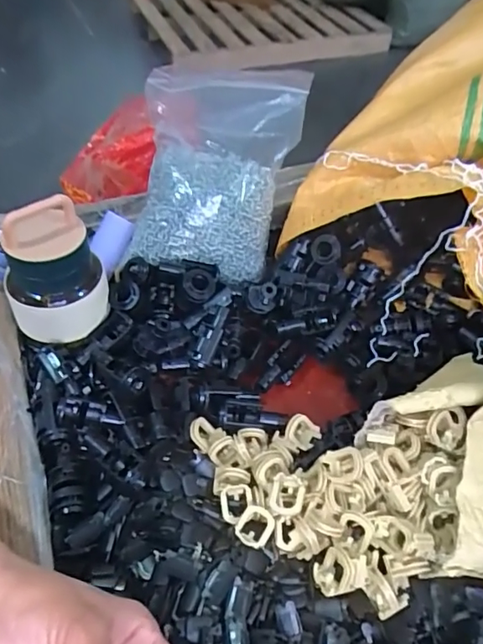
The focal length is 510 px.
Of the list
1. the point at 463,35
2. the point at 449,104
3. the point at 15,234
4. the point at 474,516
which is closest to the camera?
the point at 474,516

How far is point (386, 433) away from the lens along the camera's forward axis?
1.163 feet

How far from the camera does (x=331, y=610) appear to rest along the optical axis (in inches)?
11.93

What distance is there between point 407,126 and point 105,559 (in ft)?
1.379

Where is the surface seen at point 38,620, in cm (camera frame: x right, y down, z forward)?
(-9.0, 13.2, 22.6)

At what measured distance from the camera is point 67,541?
1.074 ft

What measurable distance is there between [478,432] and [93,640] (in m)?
0.258

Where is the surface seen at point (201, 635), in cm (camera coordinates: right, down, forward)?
(-2.3, 17.8, 29.1)

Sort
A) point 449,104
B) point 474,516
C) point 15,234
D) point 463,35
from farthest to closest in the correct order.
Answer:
point 463,35 > point 449,104 > point 15,234 > point 474,516

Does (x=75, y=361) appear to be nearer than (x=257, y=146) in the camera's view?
Yes

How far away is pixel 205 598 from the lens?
0.307m

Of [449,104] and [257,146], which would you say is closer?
[449,104]

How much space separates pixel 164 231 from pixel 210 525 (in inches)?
9.88

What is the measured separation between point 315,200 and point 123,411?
0.259m

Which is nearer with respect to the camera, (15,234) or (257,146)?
(15,234)

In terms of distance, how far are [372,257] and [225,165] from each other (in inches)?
6.76

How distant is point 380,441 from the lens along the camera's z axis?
353 mm

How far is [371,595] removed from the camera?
0.307 m

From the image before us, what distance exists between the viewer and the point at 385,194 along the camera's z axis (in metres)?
0.405

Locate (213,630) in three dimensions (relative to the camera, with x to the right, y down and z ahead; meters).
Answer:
(-0.016, 0.175, 0.290)

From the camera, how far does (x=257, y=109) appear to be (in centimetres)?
49.7

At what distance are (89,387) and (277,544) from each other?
0.598 ft

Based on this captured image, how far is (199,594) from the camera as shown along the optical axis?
30.5cm
